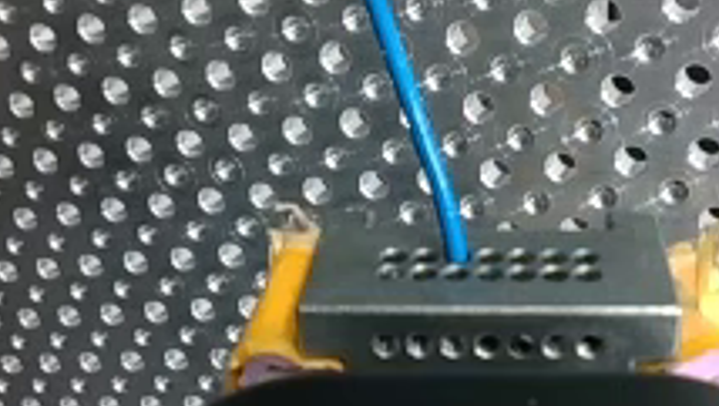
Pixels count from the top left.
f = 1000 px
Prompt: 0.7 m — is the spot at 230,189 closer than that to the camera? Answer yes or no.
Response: Yes.

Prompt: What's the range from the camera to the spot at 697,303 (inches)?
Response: 4.8 in.

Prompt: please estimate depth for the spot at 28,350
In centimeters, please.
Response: 40.3 cm.

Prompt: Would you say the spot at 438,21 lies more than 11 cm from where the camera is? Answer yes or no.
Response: Yes.

